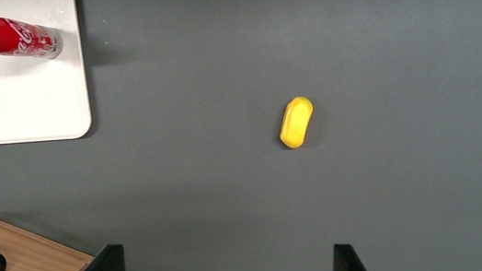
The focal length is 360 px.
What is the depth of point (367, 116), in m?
0.596
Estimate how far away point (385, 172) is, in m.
0.609
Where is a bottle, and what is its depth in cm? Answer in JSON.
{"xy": [6, 36], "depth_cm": 47.7}
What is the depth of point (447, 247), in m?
0.625
